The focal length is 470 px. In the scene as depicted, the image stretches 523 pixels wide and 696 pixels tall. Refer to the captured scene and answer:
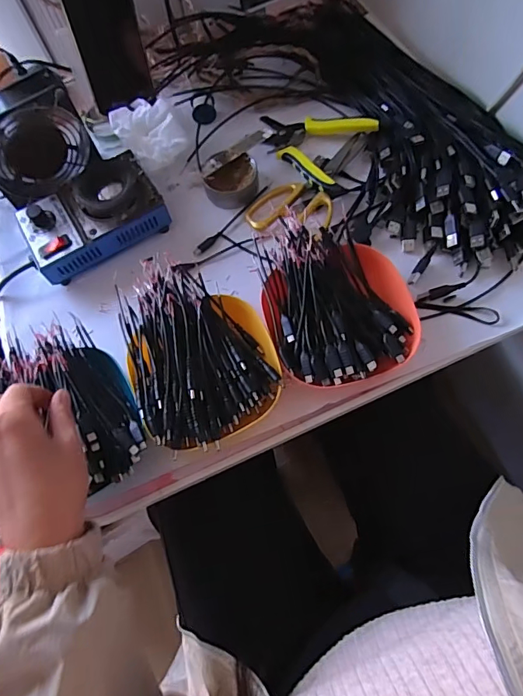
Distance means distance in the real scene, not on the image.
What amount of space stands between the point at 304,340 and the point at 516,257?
233 mm

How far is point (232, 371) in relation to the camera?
42.2cm

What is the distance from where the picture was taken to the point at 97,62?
54.9cm

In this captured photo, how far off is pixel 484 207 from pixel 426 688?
0.407 metres

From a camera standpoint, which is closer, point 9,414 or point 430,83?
point 9,414

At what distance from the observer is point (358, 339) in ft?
1.401

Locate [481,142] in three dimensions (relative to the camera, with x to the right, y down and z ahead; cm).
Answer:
(23.9, -22.3, 50.5)

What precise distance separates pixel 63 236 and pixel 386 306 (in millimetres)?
342

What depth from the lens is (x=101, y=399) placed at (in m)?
0.430

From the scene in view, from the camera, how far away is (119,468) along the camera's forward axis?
1.312 feet

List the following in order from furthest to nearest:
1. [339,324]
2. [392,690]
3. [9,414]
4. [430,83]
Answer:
[430,83]
[339,324]
[9,414]
[392,690]

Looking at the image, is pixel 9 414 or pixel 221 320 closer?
pixel 9 414

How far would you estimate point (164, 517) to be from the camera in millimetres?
477

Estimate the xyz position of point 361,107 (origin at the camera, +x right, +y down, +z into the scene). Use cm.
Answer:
(11.7, -28.3, 54.9)

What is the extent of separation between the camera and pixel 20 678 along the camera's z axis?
27.4 centimetres

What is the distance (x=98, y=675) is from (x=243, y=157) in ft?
1.635

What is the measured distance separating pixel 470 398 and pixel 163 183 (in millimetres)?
676

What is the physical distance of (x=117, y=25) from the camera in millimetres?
531

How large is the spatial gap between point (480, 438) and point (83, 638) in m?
0.806

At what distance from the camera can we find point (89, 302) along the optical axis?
510 millimetres

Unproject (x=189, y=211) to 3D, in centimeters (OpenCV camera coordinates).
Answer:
(-8.4, -16.0, 54.7)

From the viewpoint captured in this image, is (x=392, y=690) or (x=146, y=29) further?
(x=146, y=29)

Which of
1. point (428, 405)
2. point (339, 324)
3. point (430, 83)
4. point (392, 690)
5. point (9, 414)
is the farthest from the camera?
point (430, 83)
